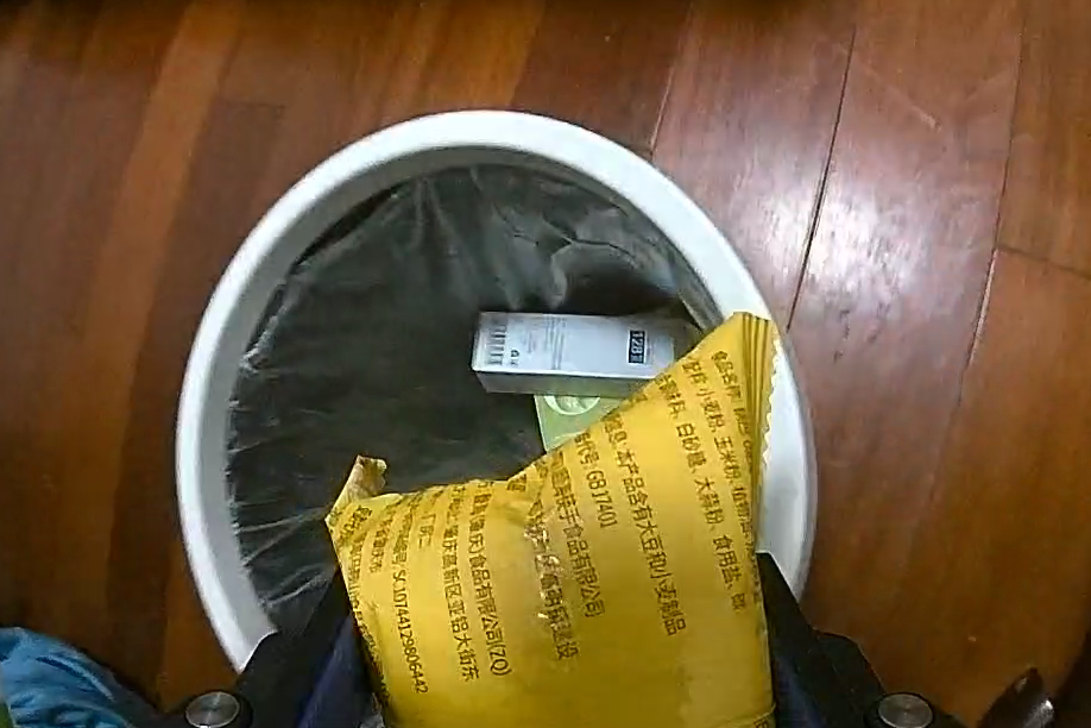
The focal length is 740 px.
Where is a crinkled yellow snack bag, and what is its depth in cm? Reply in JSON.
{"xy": [565, 631], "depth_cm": 9.7}
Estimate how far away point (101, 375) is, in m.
0.711
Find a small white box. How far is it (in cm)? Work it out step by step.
Pixel: (525, 351)
Edges: (580, 395), (582, 316)
Span in pixels = sqrt((582 - 580)^2 + (395 - 316)^2) = 79 px
Physical span: about 4.0 cm
Distance from the camera = focal length * physical span / span in pixels = 740 * 4.0 / 79 = 37.5 cm
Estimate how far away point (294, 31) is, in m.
0.629
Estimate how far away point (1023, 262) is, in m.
0.395
